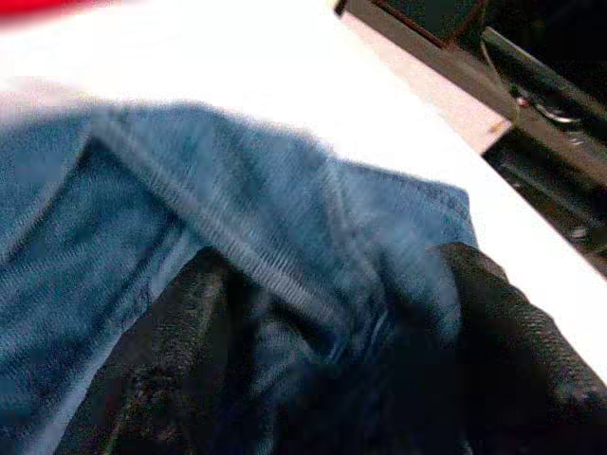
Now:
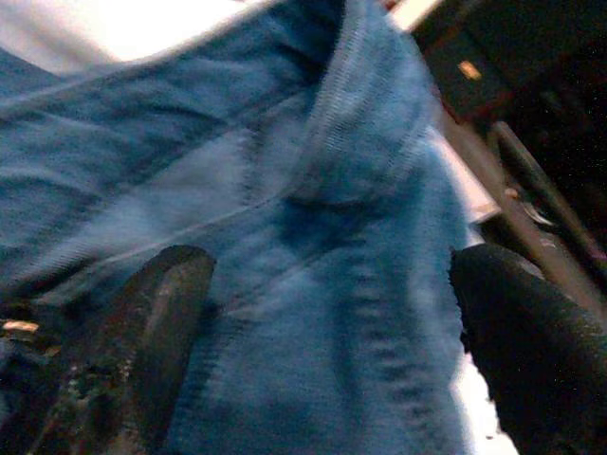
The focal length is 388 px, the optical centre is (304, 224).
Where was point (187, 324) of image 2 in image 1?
on the gripper
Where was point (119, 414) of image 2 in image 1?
on the gripper
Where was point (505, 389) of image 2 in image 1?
on the gripper
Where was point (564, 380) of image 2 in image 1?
on the gripper
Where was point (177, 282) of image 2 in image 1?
on the gripper
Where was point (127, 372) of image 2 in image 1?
on the gripper
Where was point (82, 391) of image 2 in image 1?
on the gripper
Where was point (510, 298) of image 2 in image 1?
on the gripper
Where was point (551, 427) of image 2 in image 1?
on the gripper
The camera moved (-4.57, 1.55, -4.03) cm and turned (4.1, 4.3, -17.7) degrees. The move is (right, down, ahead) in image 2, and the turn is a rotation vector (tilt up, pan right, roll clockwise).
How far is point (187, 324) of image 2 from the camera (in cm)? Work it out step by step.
Same point in image 1: it moves with the camera, so can't triangulate
Depth by eye ≈ 8.6 cm
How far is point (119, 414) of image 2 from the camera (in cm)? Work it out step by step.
Same point in image 1: it moves with the camera, so can't triangulate
Depth by eye ≈ 5.6 cm
